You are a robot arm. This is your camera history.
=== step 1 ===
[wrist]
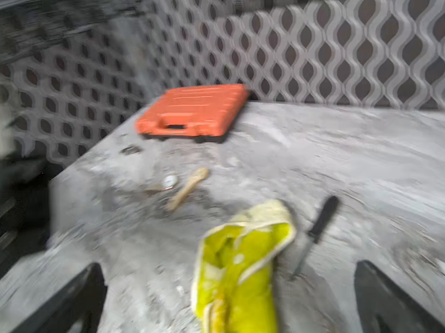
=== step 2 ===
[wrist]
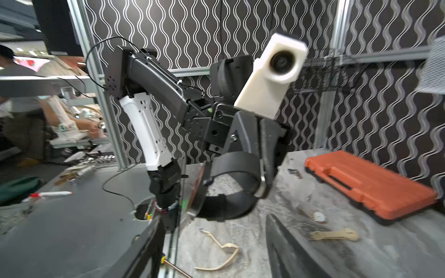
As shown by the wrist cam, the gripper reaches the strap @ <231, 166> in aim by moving up.
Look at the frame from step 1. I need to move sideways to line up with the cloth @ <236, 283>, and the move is 0.005 metres right.
